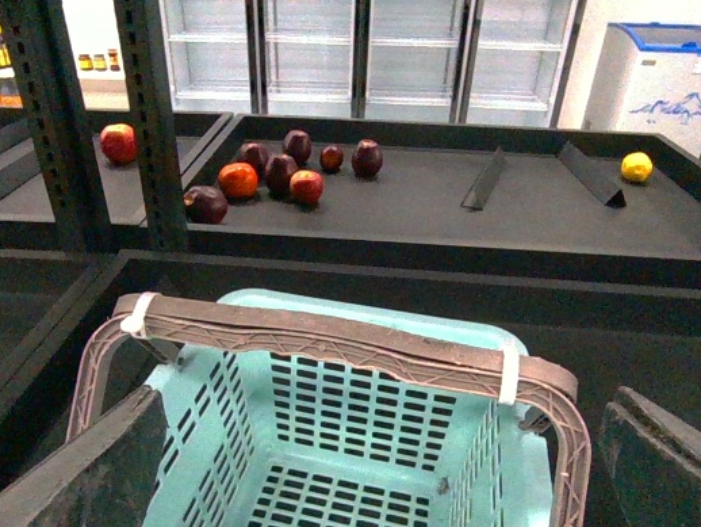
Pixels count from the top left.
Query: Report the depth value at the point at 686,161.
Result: 139.4 cm.
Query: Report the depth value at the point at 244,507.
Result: 52.5 cm.
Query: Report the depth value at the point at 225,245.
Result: 94.8 cm.
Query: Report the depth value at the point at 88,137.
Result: 82.6 cm.
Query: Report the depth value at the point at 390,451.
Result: 56.5 cm.
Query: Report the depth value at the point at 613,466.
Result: 9.6 cm.
